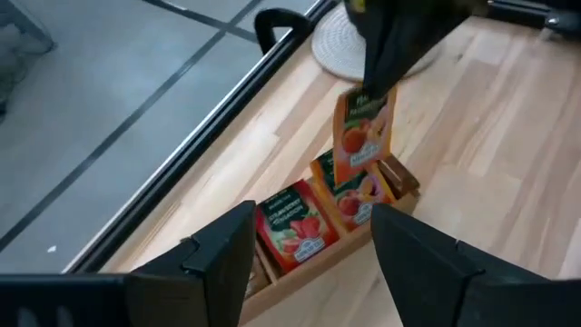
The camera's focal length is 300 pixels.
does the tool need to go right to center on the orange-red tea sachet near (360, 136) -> Yes
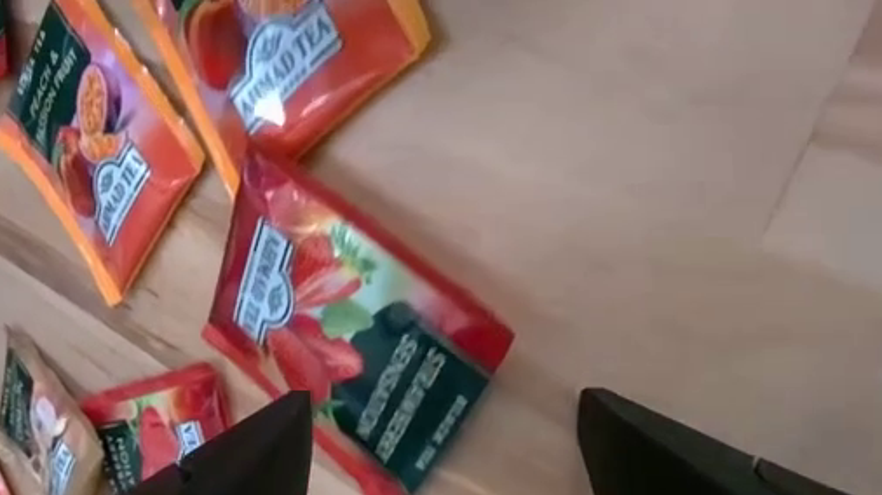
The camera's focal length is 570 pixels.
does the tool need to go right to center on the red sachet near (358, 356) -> No
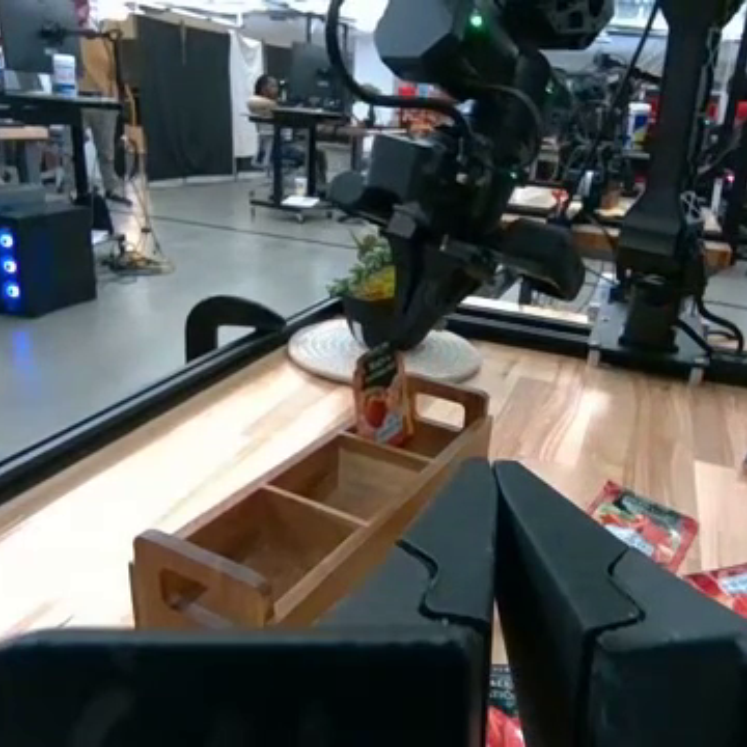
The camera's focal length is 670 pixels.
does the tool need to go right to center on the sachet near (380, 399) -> No
